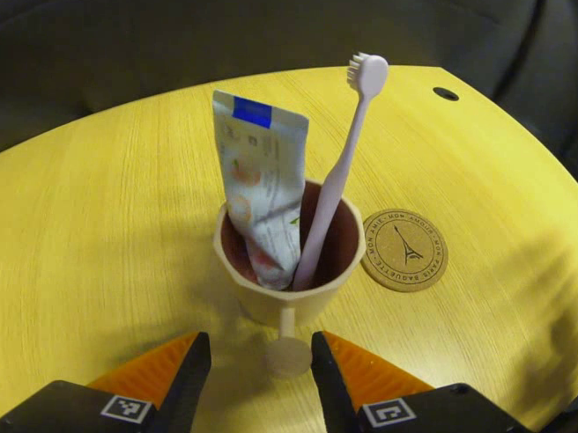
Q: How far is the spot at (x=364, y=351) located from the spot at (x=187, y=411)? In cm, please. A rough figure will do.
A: Best guess: 9 centimeters.
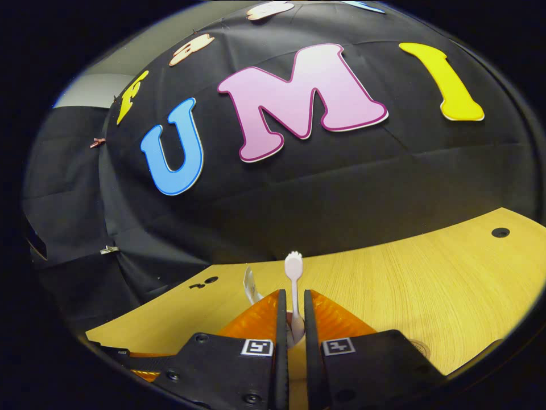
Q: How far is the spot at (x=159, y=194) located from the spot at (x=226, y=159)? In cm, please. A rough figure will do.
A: Best guess: 35 centimeters.
